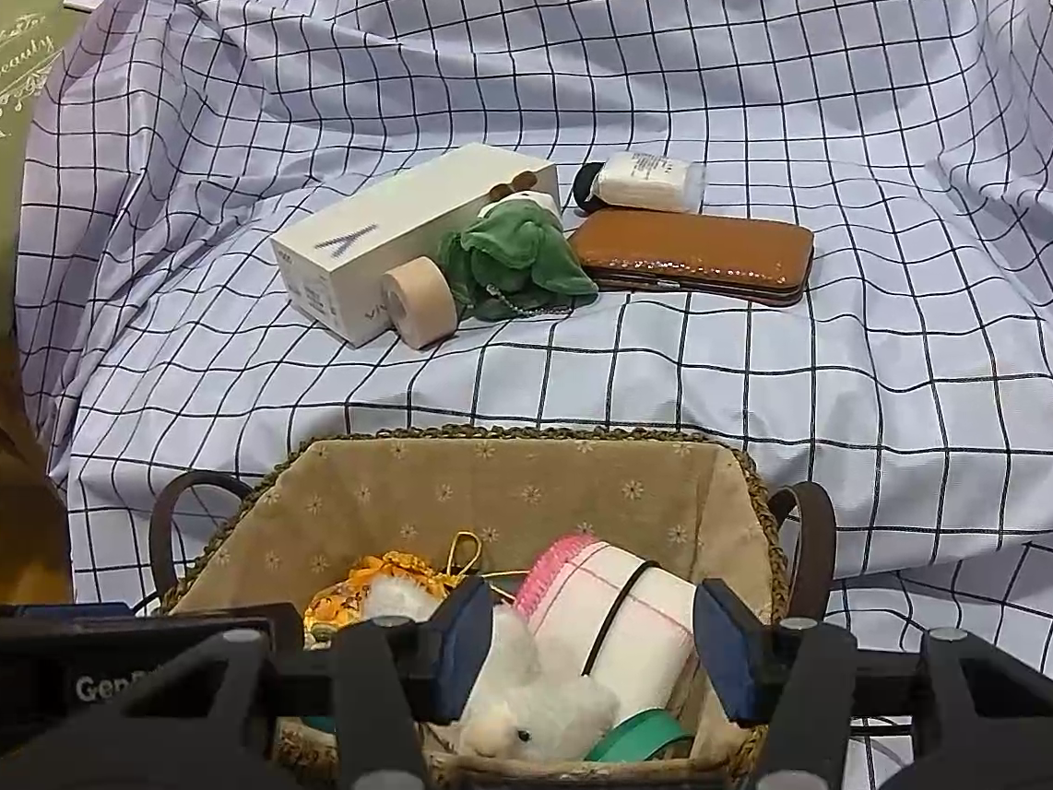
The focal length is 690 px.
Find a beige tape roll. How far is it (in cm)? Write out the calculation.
Position in the image: (419, 302)
Edge pixels: (403, 264), (435, 343)
Size in pixels = √((435 − 403)² + (343 − 264)²) = 85 px
True size ≈ 4.7 cm
Distance from the camera = focal length × true size ÷ size in pixels = 690 × 4.7 ÷ 85 = 38.2 cm
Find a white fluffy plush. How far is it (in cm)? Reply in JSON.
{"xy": [538, 702], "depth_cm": 22.2}
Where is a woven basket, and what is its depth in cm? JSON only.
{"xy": [521, 440], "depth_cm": 32.9}
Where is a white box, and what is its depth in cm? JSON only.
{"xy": [391, 232], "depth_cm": 38.3}
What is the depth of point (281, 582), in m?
0.30
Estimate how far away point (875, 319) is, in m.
0.35
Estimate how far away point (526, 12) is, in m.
0.54
